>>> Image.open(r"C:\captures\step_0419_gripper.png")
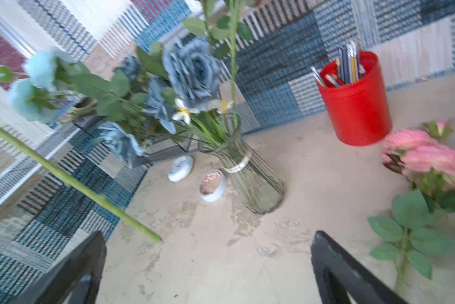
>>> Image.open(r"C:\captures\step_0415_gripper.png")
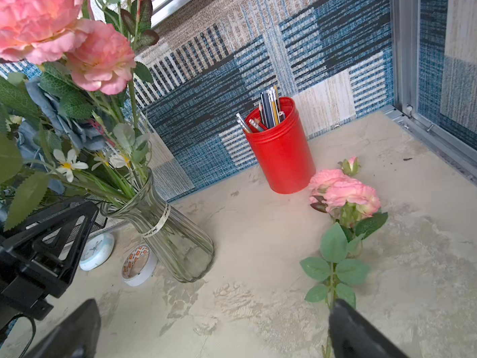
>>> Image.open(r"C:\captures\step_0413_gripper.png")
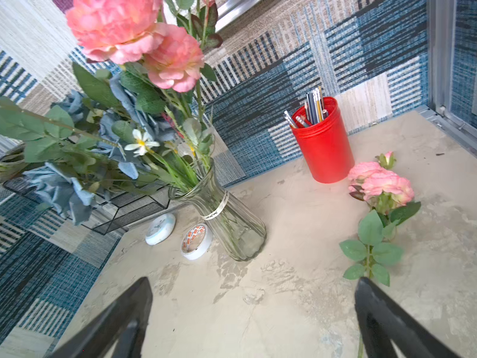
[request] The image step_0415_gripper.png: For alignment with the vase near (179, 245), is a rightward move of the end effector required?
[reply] nope
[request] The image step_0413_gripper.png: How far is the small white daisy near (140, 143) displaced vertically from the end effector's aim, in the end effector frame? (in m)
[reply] Offset is 0.007 meters up.
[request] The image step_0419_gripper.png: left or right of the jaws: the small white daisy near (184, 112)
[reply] Left!
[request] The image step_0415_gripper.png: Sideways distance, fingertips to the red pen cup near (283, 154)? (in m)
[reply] 0.111 meters right, roughly.
